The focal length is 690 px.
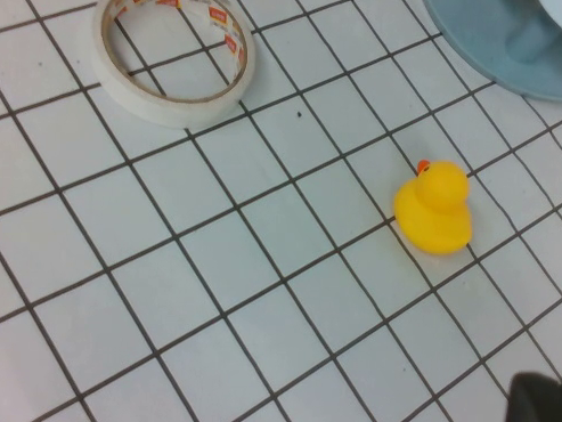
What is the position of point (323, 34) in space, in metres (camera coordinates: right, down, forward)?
(0.026, -0.110, 0.436)

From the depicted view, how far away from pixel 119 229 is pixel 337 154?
137mm

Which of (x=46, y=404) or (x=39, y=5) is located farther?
(x=39, y=5)

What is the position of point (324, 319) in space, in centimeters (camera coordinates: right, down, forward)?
(2.3, 5.7, 35.9)

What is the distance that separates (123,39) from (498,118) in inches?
9.64

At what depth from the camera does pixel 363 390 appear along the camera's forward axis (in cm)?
35.1

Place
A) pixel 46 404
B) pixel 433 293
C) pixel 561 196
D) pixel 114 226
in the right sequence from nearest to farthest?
1. pixel 46 404
2. pixel 114 226
3. pixel 433 293
4. pixel 561 196

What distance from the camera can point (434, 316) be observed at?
1.257 ft

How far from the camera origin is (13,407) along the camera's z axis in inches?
11.56

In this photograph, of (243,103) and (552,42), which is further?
(552,42)

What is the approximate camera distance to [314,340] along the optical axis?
0.353 metres

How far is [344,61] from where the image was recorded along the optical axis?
434mm

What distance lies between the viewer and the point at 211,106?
0.372 m

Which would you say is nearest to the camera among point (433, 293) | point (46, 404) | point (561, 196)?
point (46, 404)

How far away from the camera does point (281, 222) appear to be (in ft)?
1.225

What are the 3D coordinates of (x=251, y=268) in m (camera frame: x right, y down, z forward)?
(-0.015, 0.030, 0.357)

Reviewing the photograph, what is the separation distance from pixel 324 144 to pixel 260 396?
0.152m

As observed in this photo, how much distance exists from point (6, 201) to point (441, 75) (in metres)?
0.282

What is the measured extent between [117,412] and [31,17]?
0.695 feet

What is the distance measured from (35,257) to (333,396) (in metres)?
0.160

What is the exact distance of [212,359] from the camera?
330mm

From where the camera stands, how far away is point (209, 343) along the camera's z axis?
1.093ft

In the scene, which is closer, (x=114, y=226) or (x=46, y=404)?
(x=46, y=404)
